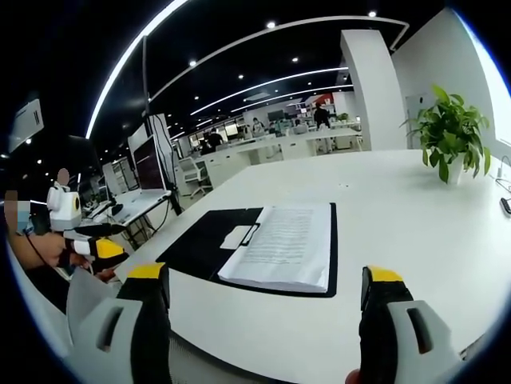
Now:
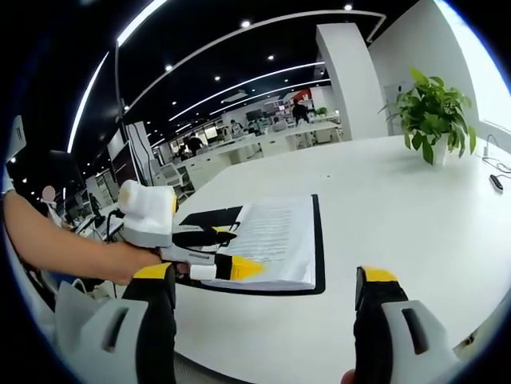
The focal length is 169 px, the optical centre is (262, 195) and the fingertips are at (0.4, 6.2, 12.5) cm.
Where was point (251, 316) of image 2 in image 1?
[267, 313]
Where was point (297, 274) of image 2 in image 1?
[312, 278]
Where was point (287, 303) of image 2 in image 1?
[301, 304]
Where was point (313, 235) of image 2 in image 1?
[329, 242]
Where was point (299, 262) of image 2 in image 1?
[315, 266]
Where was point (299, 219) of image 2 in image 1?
[317, 226]
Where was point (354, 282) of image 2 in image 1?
[360, 283]
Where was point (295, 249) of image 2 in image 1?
[312, 254]
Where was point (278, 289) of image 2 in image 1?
[293, 290]
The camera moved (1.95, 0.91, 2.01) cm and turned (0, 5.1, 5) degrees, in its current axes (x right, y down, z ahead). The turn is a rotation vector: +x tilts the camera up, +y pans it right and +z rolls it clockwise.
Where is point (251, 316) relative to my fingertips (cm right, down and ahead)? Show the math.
Same point in image 1: (267, 313)
Lens distortion: too large to triangulate
Depth by eye ≈ 20.4 cm
Right of the camera ≈ -1.6 cm
Down from the camera ≈ 18.0 cm
Offset = (right, down, depth) - fingertips = (-1.6, 18.0, 20.4) - (0.4, 6.2, 12.5) = (-2.0, 11.8, 7.9) cm
Would the fingertips close on that exact spot? no
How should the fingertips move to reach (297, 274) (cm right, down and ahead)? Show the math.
Same point in image 1: (312, 278)
Lens distortion: too large to triangulate
Depth by eye ≈ 23.7 cm
Right of the camera ≈ 5.4 cm
Down from the camera ≈ 12.2 cm
Offset = (right, down, depth) - fingertips = (5.4, 12.2, 23.7) - (0.4, 6.2, 12.5) = (5.0, 6.0, 11.2) cm
Would the fingertips close on that exact spot? no
